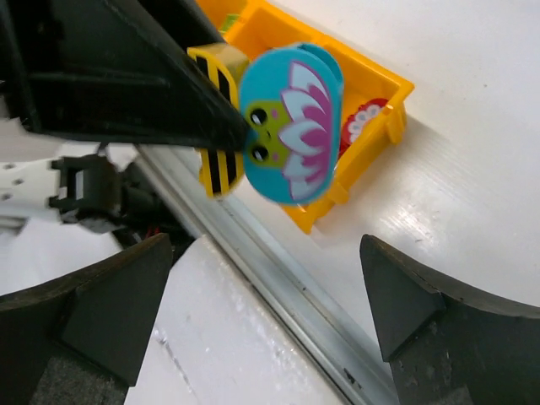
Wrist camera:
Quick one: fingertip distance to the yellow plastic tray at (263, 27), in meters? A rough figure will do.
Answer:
0.37
